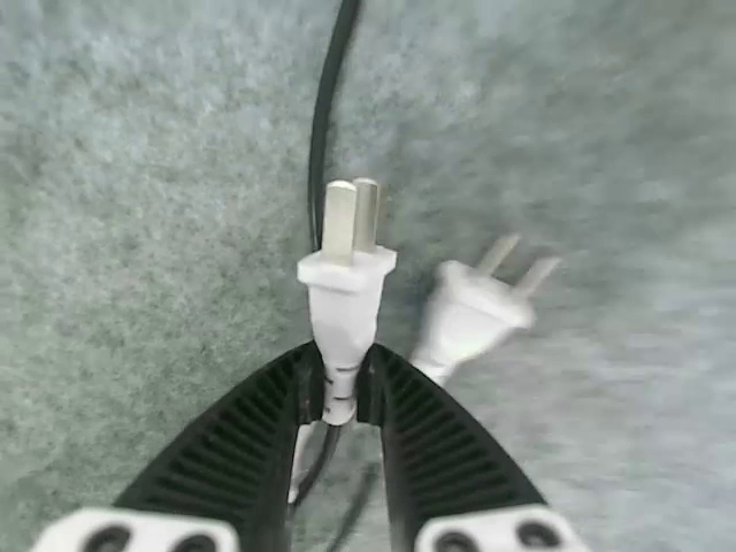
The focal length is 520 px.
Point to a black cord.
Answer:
(327, 115)

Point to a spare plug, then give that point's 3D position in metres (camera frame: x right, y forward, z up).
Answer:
(472, 317), at (0.029, 0.139, -0.012)

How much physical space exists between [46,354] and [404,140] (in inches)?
4.36

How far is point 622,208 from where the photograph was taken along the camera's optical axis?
0.472ft

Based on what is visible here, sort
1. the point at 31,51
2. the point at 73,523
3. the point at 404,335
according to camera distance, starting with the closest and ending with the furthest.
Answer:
the point at 73,523, the point at 31,51, the point at 404,335

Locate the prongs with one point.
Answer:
(350, 217)

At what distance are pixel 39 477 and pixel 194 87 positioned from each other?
0.391 feet

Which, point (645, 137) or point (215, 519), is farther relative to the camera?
point (645, 137)

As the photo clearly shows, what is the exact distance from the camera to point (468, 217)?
0.463 feet

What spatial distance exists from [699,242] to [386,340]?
0.307 ft

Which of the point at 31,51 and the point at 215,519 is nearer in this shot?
the point at 215,519

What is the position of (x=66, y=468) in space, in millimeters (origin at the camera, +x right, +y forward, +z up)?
(-85, 151, -56)

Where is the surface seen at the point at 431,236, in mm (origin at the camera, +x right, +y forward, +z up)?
(19, 143, 10)

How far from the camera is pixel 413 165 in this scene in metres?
0.135

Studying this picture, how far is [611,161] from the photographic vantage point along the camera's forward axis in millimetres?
139

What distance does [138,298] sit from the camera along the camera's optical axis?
13.9 centimetres

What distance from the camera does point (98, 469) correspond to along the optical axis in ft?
0.498

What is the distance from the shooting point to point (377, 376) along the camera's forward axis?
12.0 centimetres

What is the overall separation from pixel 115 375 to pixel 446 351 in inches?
3.60

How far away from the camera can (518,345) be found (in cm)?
15.7
